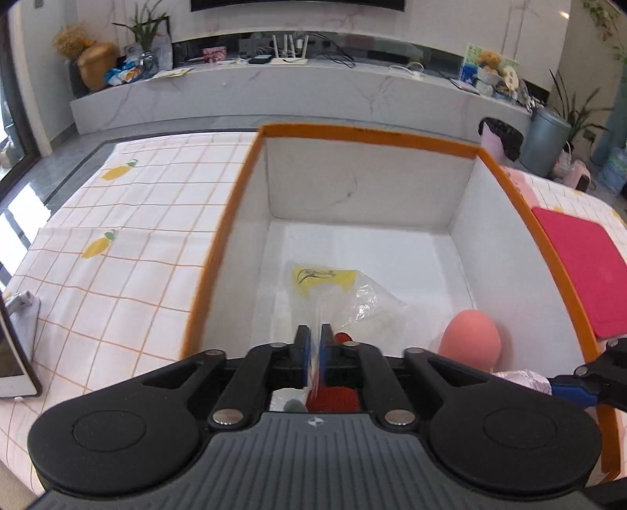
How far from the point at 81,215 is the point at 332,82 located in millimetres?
1394

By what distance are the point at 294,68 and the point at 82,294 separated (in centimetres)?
146.9

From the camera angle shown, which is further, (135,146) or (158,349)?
(135,146)

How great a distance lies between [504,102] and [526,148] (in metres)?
0.303

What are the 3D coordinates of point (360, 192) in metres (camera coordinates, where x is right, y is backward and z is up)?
(0.045, -0.276, 0.069)

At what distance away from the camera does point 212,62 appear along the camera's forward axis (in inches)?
54.59

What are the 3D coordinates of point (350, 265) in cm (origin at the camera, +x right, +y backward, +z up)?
(3.4, -27.7, -0.1)

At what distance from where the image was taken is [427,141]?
23.1 cm

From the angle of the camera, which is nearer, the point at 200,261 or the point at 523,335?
the point at 523,335

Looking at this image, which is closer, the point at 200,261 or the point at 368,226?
the point at 200,261

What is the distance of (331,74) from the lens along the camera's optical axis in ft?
4.187

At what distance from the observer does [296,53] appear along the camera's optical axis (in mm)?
1338

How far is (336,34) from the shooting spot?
1.286 metres

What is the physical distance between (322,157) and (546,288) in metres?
0.210

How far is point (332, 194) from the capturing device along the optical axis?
27.9cm

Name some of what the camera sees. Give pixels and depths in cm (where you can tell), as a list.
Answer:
- yellow label (325, 281)
- coral ball (468, 339): 18.9 cm
- checked lemon-print tablecloth (129, 243): 28.2 cm
- tablet (12, 353)

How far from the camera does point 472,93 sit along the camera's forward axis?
123.7 cm

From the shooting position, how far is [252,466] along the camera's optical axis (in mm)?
47
